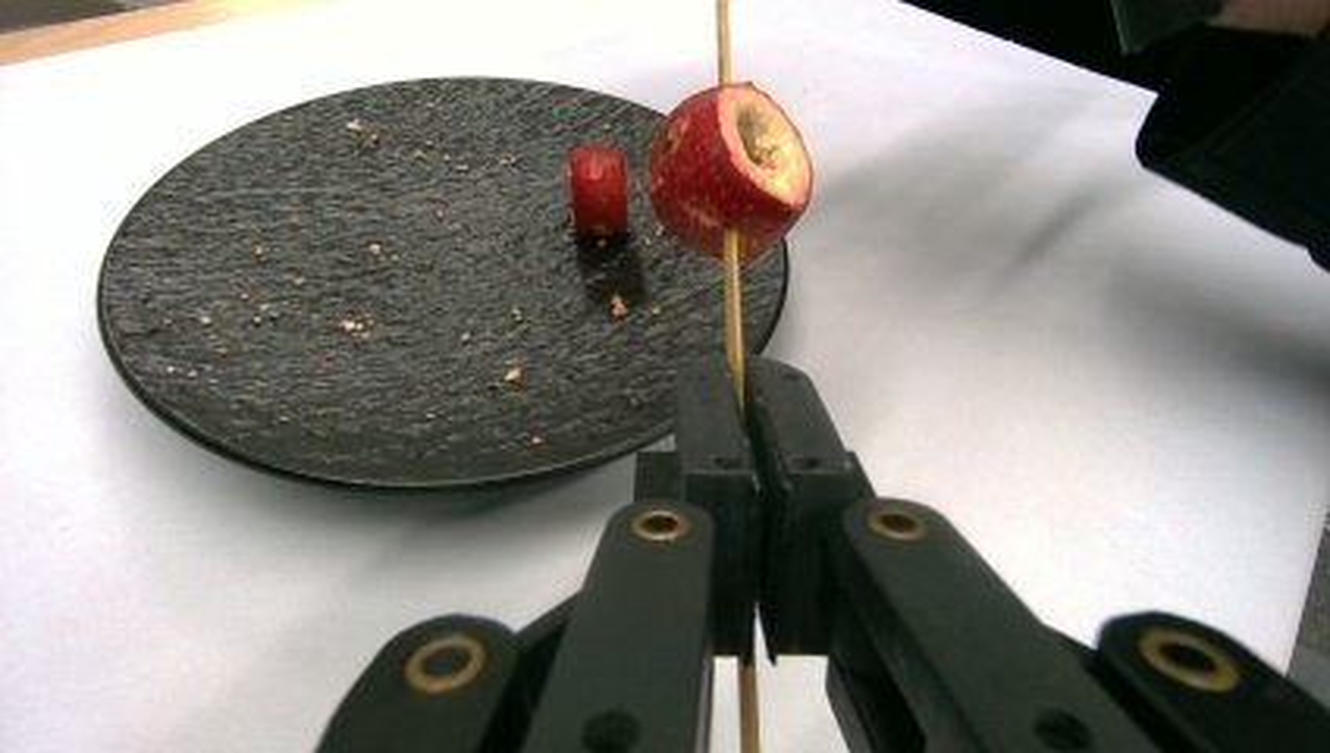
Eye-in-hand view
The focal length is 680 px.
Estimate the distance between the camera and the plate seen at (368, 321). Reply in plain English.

The plate seen at (368, 321) lies at roughly 0.206 m from the camera.

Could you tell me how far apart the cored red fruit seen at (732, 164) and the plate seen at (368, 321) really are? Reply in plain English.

The straight-line distance between the cored red fruit seen at (732, 164) and the plate seen at (368, 321) is 0.148 m.

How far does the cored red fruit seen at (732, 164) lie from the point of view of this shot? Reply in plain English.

The estimated depth of the cored red fruit seen at (732, 164) from the camera is 0.098 m.

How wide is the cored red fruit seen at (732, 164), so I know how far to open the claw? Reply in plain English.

The real width of the cored red fruit seen at (732, 164) is roughly 0.027 m.

